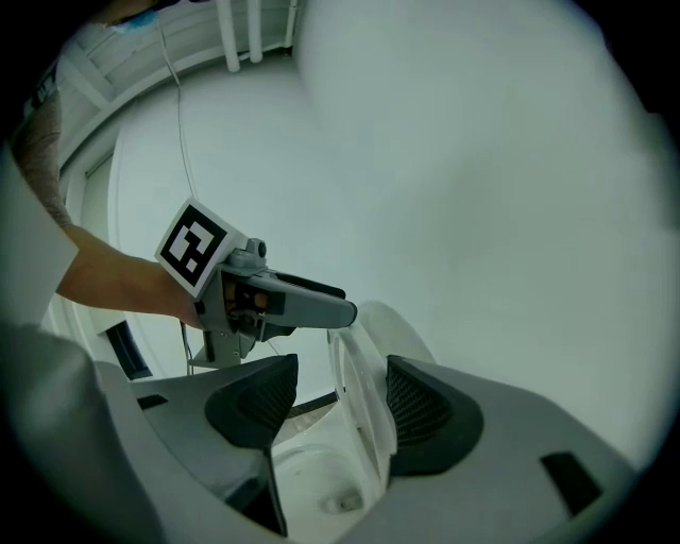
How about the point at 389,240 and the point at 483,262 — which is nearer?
the point at 483,262

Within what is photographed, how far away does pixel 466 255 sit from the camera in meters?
0.320

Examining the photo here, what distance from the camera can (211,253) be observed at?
100 mm

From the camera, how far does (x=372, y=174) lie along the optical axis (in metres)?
0.561

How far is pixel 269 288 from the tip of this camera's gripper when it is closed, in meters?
0.064

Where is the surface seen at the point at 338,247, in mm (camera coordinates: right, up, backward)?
(-12, 136, -882)

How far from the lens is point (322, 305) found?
130 mm

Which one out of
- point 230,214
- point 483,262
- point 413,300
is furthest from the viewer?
point 230,214

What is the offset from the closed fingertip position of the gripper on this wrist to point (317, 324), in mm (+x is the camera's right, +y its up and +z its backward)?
(-12, 9, -22)

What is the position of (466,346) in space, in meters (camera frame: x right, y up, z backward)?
(0.369, -0.221, -0.371)

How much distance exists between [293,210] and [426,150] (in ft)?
2.209

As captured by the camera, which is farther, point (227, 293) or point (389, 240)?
point (389, 240)

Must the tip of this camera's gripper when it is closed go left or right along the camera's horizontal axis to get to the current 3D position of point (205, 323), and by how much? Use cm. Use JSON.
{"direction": "left", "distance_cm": 10.5}

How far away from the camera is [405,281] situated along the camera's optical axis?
60.1 cm

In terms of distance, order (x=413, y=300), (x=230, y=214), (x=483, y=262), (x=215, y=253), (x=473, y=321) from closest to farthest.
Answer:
(x=215, y=253) < (x=483, y=262) < (x=473, y=321) < (x=413, y=300) < (x=230, y=214)

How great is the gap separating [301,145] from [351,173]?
1.333 ft

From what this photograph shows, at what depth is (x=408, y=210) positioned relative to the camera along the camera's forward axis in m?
0.462

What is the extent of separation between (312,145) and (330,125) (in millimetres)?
167

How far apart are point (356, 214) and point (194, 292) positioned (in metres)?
0.794

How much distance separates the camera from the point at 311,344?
866 millimetres

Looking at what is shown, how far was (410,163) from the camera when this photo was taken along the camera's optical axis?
14.79 inches

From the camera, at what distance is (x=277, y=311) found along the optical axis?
12.1cm

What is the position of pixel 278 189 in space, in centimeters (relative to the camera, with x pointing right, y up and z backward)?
(-33.0, 43.8, -77.3)

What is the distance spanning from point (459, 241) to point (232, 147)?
45.75 inches

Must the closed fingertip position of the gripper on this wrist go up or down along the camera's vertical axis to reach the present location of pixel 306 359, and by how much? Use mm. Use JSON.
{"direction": "down", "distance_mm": 464}

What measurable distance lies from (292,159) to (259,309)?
3.160 ft

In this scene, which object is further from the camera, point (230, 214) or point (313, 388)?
point (313, 388)
